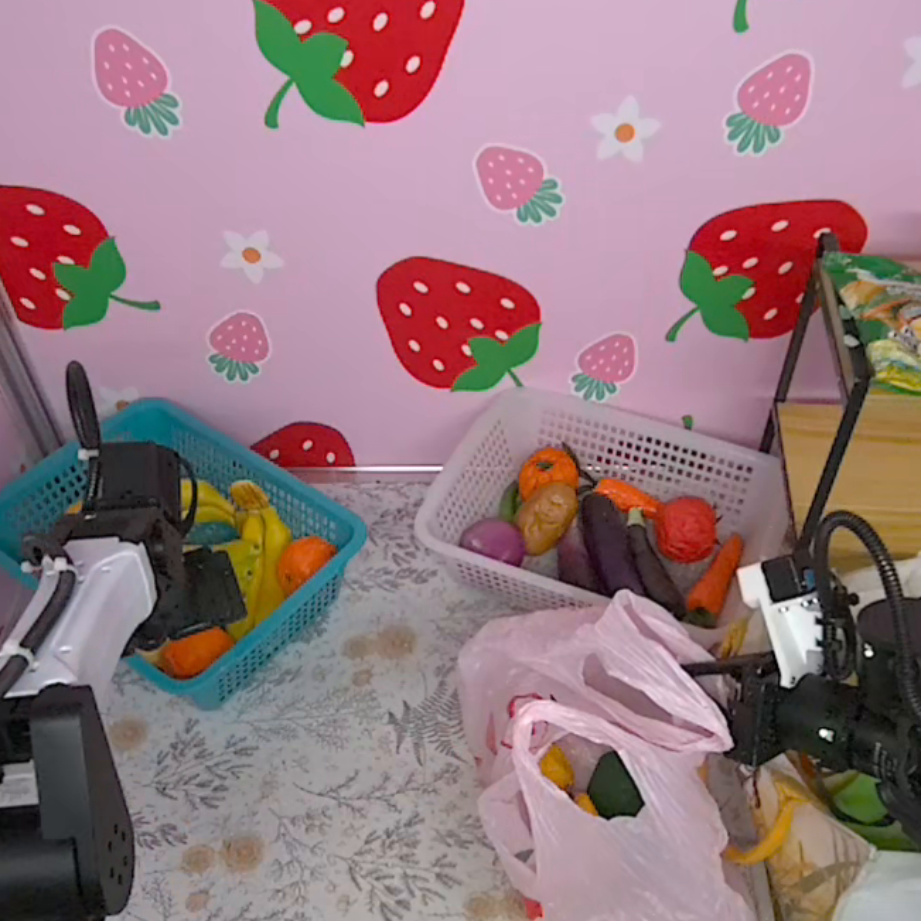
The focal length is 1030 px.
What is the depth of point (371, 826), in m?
0.954
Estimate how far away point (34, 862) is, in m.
0.520
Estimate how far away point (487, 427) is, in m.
1.167
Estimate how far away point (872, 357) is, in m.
0.797
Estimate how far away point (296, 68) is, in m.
0.916
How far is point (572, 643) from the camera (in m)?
0.763
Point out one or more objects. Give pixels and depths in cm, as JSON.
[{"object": "green yellow snack bag", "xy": [920, 344], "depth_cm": 79.8}, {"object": "red bell pepper", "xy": [686, 529], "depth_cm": 110.5}, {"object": "brown potato", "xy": [548, 511], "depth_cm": 111.6}, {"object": "white plastic basket", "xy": [485, 442], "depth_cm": 117.2}, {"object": "small orange pumpkin", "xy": [545, 467], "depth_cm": 117.7}, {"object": "black wire wooden shelf", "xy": [860, 468], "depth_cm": 86.4}]
